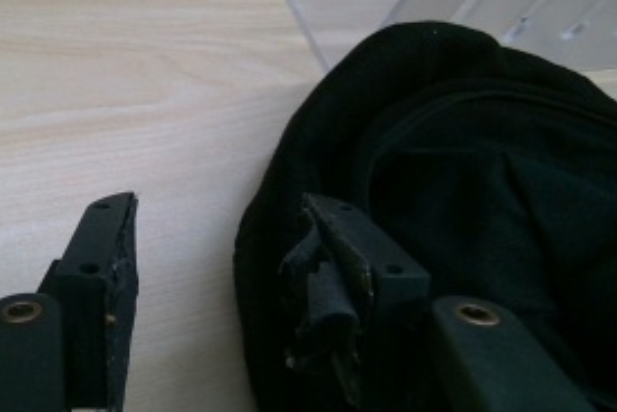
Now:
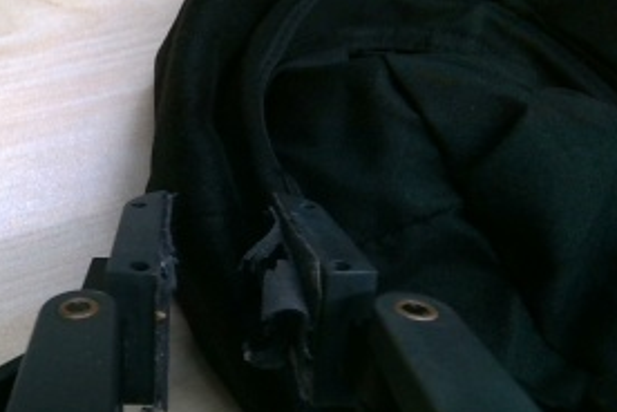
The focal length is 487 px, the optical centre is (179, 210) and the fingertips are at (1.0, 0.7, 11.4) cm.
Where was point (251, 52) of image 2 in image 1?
[376, 123]
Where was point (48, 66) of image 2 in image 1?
[192, 130]
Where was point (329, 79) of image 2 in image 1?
[445, 162]
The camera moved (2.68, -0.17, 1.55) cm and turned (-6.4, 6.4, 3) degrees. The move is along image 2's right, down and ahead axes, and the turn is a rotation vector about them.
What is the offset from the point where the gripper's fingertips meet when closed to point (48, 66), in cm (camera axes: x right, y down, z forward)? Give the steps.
Same point in image 1: (192, 130)
Lens distortion: small
Corrected for the turn = (192, 130) rotated by (6.4, -6.4, -3) degrees = (131, 73)
Parallax in x = 131 - 48 = 83 px
Pixels from centre = 131 - 179 = -48 px
Depth = (focal length * move right - pixels from centre * move ahead) / parallax = (487 * 2.68 - (-48) * 1.55) / 83 = (1305.16 - (-74.4)) / 83 = 1379.56 / 83 = 16.6 cm
Right of the camera = (x - centre x) * depth / focal length = (48 - 179) * 16.6 / 487 = -4.5 cm
Down from the camera = (y - centre y) * depth / focal length = (66 - 210) * 16.6 / 487 = -4.9 cm
From the fingertips = (right, down, depth) - fingertips = (-4.5, -4.9, 16.6) - (1.0, 0.7, 11.4) = (-5.5, -5.6, 5.2) cm
Would closing now pinch that exact spot? no
